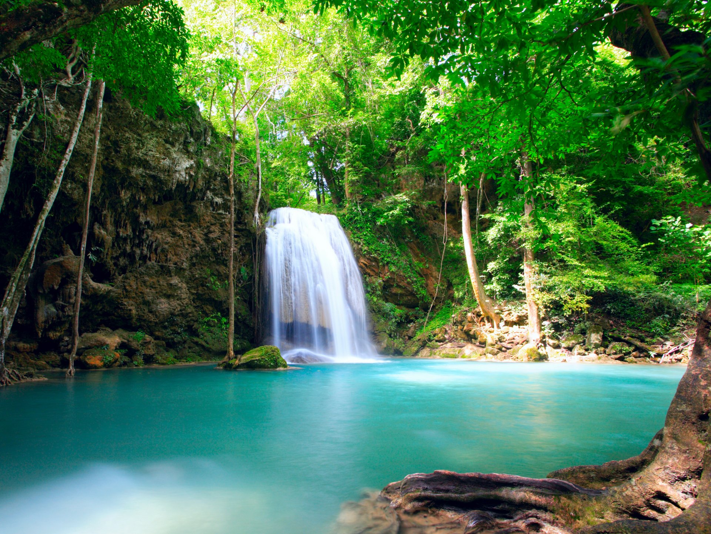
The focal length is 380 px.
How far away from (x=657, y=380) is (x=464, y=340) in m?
7.68

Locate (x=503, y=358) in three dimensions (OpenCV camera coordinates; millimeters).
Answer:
(5476, 3394, 14125)

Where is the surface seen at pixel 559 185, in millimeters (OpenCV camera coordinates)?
(7101, -2833, 13234)

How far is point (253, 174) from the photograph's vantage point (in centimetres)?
1659

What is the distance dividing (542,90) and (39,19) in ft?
11.8

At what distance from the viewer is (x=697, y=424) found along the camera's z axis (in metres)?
2.02

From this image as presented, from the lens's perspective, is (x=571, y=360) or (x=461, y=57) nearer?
(x=461, y=57)

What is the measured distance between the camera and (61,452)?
4.01 m

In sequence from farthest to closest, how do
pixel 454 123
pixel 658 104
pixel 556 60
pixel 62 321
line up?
pixel 62 321
pixel 454 123
pixel 556 60
pixel 658 104

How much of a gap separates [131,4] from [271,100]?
18.7 metres

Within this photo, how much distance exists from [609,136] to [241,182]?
48.7 ft

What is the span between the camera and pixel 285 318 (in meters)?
15.3

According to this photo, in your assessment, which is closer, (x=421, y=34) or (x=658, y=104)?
(x=658, y=104)

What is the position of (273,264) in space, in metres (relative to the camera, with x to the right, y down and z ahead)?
(-3.37, -0.11, 15.70)

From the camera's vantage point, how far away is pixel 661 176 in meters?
15.3

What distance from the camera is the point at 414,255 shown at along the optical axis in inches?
778

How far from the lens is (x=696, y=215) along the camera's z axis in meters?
16.4

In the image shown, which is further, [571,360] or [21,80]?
[571,360]

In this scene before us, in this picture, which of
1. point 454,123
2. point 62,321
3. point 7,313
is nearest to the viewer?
point 454,123

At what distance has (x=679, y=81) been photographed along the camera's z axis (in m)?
1.41

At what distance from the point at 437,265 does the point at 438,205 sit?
3.26 metres

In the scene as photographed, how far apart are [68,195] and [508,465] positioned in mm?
12003

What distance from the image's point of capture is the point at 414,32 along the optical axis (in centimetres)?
247
